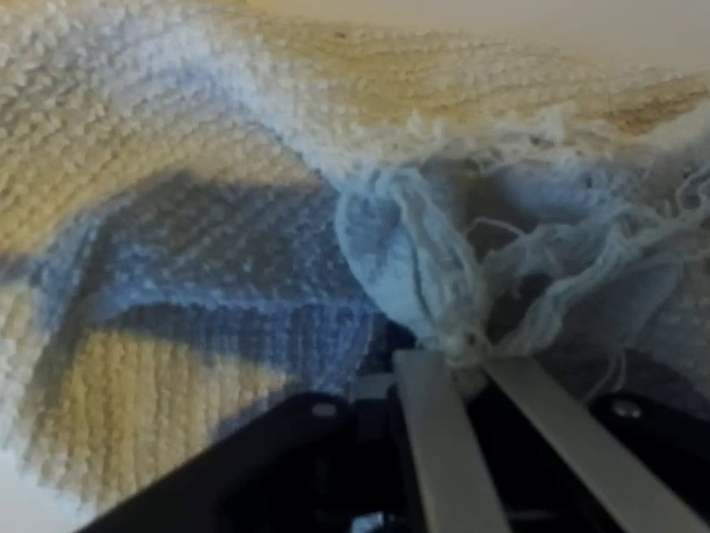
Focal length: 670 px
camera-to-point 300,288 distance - 14.4 centimetres
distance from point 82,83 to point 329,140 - 5.1 centimetres
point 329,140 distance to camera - 13.3 centimetres
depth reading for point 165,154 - 13.4 centimetres
